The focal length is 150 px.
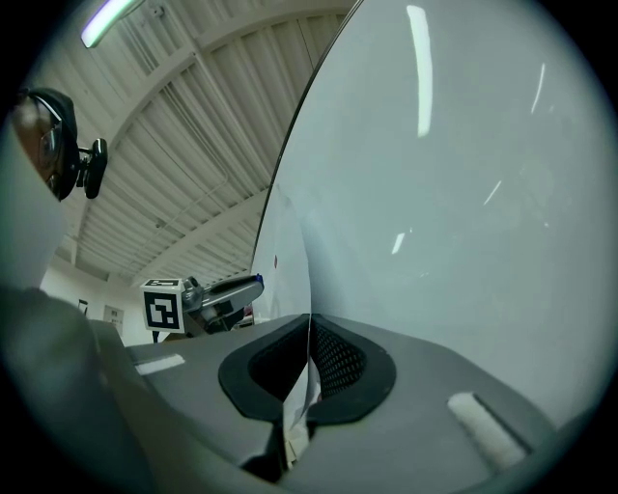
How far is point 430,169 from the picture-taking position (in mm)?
54

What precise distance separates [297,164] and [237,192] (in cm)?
167.8

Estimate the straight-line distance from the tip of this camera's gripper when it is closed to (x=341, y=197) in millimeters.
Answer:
97

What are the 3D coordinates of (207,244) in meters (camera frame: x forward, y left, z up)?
(2.090, 1.660, -0.017)

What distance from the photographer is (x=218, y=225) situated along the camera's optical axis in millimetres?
1818

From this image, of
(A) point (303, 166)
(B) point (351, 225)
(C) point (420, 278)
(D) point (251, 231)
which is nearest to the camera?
(C) point (420, 278)

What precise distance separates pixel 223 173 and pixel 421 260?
1.737 metres

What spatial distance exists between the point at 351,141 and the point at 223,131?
4.919 ft

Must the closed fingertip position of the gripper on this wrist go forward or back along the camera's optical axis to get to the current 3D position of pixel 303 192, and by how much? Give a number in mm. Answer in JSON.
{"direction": "forward", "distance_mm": 66}

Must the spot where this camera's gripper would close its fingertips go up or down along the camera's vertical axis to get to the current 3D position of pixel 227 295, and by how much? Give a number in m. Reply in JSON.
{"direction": "down", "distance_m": 0.028}

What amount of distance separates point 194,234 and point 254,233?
0.906 metres

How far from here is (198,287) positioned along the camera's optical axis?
207mm

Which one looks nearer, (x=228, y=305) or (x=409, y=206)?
(x=409, y=206)

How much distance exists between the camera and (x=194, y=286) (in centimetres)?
20.1

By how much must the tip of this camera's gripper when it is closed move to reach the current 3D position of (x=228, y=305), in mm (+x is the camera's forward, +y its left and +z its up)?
(95, 119, -44)

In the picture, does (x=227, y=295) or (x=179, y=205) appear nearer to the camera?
(x=227, y=295)

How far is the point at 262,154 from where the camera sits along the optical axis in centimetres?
130.0

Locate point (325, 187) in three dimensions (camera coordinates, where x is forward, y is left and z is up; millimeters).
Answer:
(132, -16, 53)

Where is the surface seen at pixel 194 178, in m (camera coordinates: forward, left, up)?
(1.225, 1.207, 0.691)

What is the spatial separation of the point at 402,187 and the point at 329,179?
0.072m

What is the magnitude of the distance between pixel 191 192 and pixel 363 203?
6.326 feet

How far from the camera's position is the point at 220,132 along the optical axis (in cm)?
98.7

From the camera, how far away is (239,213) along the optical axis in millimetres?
1783

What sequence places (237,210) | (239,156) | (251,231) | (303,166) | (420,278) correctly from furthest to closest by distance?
(251,231) → (237,210) → (239,156) → (303,166) → (420,278)

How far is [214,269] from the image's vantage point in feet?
9.144

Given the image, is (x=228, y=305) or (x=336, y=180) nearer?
(x=336, y=180)

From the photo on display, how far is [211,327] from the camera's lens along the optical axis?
18.7 cm
